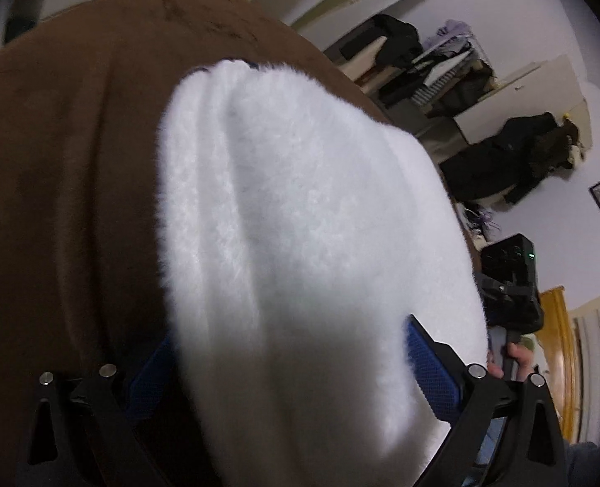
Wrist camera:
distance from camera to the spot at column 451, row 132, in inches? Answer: Maybe 62.1 in.
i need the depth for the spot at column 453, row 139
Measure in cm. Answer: It's 158.0 cm away.
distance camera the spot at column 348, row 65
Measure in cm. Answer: Maybe 131.6 cm.
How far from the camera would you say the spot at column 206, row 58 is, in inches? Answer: Somewhere near 5.3 in.
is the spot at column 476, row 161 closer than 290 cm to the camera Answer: Yes.
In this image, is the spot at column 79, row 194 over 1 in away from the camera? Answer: Yes.
